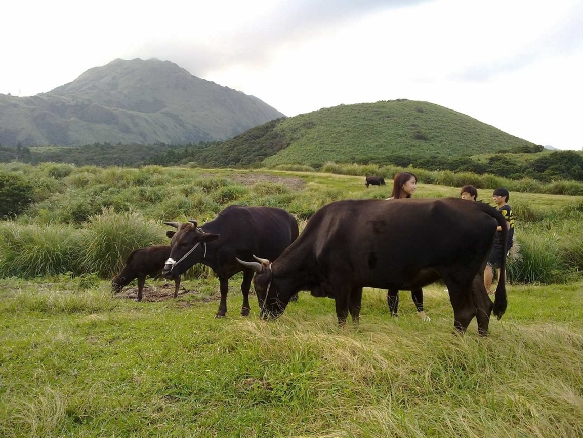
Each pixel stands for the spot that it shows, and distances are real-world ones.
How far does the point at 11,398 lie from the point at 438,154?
50.1m

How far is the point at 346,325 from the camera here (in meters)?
5.31

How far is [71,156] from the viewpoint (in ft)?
213

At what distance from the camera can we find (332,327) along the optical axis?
5340mm

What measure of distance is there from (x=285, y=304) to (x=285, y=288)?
0.80 ft

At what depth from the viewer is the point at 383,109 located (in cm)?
6656

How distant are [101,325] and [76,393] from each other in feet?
7.05

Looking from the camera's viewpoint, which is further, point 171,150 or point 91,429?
point 171,150

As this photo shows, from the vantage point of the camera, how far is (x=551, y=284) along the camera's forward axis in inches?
388

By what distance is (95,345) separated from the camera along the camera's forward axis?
16.8 feet

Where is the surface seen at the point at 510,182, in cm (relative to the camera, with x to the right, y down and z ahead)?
(1168, -196, 2322)

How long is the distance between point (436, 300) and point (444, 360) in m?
3.60

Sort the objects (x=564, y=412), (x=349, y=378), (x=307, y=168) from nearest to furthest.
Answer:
(x=564, y=412), (x=349, y=378), (x=307, y=168)

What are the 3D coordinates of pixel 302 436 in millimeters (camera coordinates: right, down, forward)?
(85, 1622, 3248)

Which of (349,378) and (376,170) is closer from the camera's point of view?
(349,378)

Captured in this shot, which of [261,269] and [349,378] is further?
[261,269]

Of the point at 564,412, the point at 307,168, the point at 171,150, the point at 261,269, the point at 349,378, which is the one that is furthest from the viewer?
the point at 171,150

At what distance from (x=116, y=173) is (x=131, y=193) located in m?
4.93

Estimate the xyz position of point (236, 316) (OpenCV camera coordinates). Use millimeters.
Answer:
(-846, 1493, 6703)

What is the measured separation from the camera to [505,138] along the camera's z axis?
60062 millimetres

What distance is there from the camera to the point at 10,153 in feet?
205

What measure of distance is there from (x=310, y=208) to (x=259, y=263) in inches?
423

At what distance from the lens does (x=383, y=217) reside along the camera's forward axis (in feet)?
16.7
